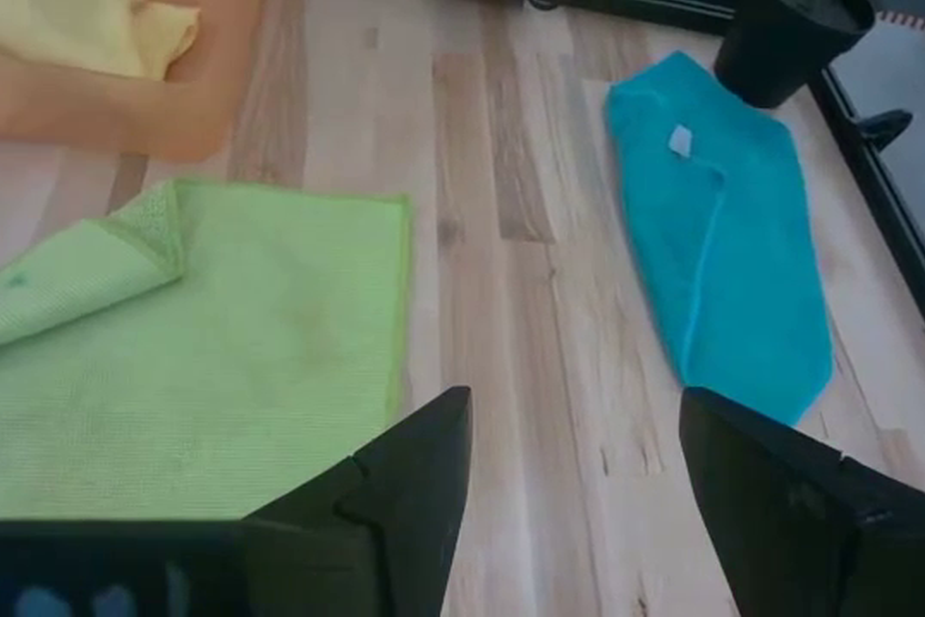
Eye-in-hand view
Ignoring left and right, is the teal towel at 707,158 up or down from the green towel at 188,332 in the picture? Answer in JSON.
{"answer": "up"}
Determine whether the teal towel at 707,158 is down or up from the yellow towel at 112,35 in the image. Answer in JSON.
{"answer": "down"}
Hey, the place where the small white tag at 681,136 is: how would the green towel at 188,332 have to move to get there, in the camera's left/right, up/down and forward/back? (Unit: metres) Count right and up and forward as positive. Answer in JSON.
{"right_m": 0.307, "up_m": 0.153, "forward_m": 0.153}
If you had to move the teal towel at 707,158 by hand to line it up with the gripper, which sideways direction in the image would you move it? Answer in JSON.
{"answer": "left"}
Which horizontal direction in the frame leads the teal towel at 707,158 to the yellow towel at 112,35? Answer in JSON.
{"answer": "left"}
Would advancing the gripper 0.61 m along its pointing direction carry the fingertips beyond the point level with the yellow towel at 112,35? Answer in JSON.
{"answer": true}
